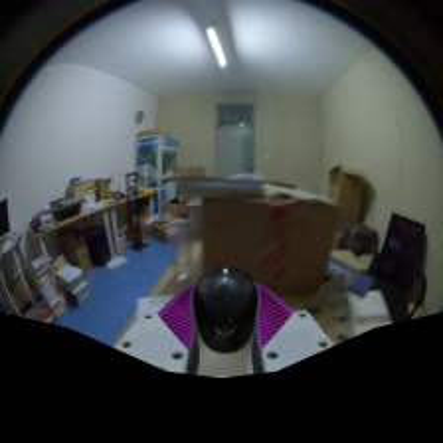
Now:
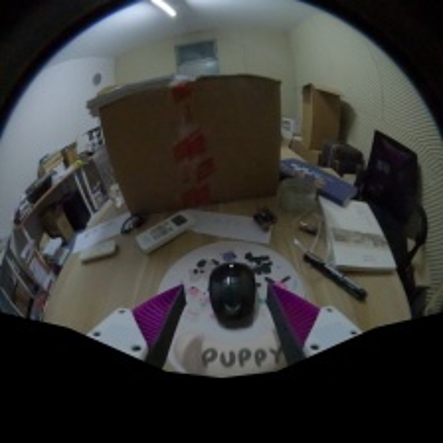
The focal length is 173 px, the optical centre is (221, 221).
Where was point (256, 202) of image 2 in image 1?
[305, 297]
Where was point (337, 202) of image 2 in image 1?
[359, 294]
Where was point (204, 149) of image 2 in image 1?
[282, 259]
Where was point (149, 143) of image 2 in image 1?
[242, 248]
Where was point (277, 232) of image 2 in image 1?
[322, 320]
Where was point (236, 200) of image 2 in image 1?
[291, 295]
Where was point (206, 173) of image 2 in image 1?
[278, 276]
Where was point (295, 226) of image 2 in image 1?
[332, 316]
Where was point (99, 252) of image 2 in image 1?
hidden
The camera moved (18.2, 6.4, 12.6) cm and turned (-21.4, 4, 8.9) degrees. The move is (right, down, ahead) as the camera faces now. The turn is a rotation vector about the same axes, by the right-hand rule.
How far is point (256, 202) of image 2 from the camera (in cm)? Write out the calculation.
Same point in image 1: (305, 297)
Lens distortion: too large to triangulate
Depth ~ 44.6 cm
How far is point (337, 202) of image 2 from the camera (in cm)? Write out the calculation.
Same point in image 1: (359, 294)
Lens distortion: too large to triangulate
Depth ~ 37.8 cm
